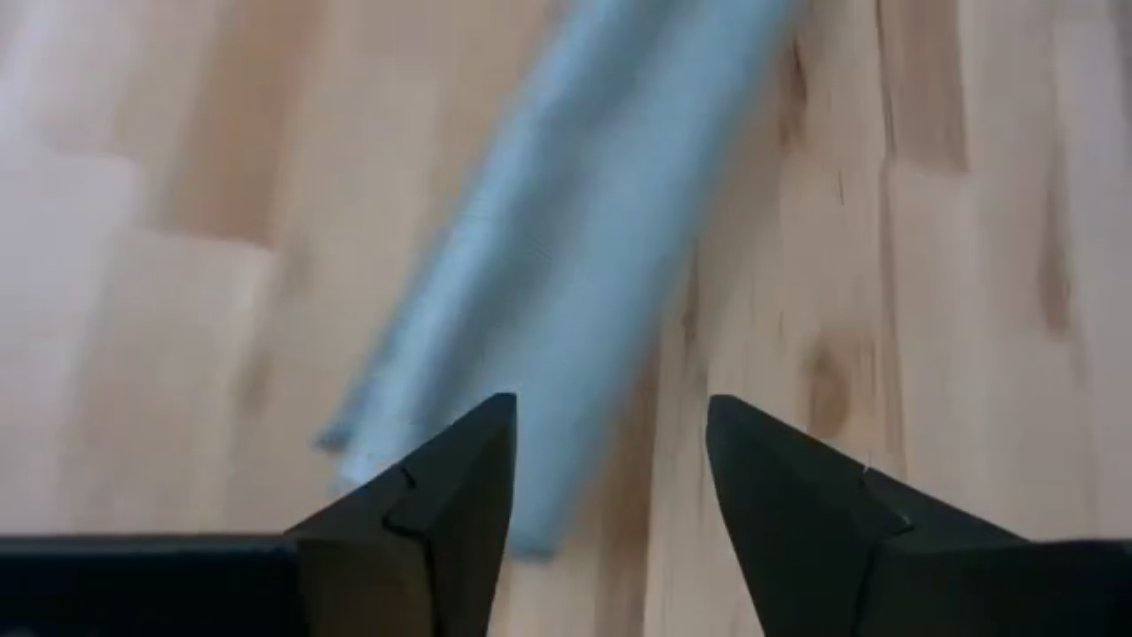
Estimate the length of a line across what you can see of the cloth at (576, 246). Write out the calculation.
Real size: about 7.7 cm
Opposite edges: (469, 193), (668, 292)
Apparent size = sqrt((668 - 469)^2 + (292 - 193)^2) = 222 px
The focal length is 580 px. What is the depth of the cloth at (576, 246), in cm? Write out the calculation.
Distance from the camera = focal length * real size / apparent size = 580 * 7.7 / 222 = 20.1 cm
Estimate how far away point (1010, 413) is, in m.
0.22
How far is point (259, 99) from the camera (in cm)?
18.9
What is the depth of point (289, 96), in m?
0.19
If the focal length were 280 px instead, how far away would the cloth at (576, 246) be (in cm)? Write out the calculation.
Distance from the camera = focal length * real size / apparent size = 280 * 7.7 / 222 = 9.7 cm
